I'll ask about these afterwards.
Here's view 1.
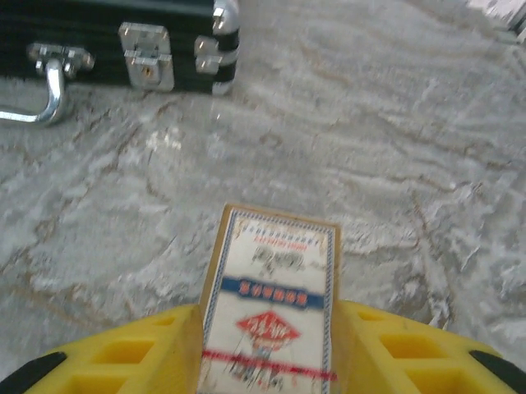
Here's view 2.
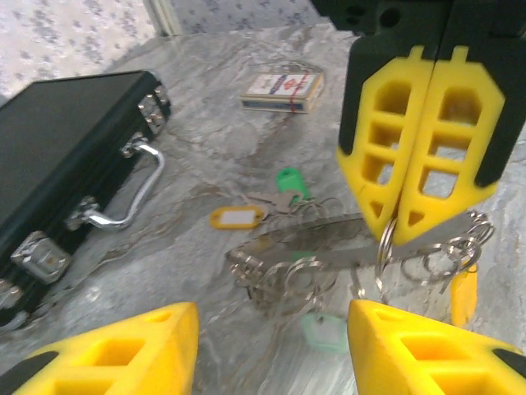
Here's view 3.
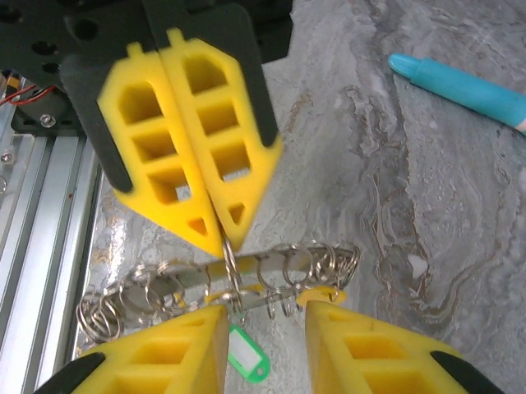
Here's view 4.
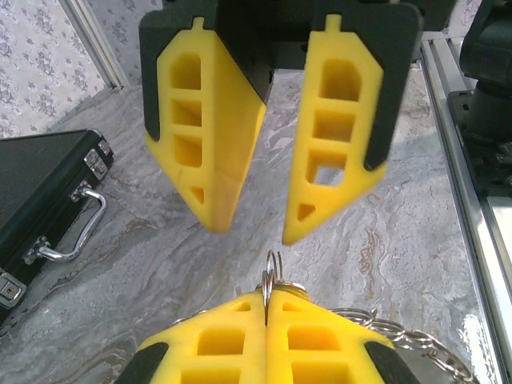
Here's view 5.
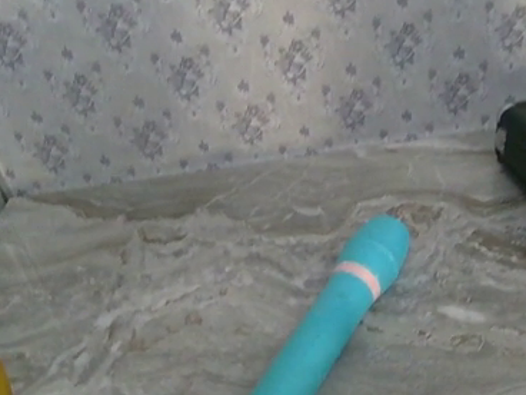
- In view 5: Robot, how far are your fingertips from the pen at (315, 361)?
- 27.0 cm.
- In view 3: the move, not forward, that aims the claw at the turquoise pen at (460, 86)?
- 23.0 cm to the right / 3.1 cm up.
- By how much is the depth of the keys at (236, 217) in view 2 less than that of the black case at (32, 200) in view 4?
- 7.7 cm.
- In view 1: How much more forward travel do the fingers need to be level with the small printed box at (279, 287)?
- 4.0 cm.
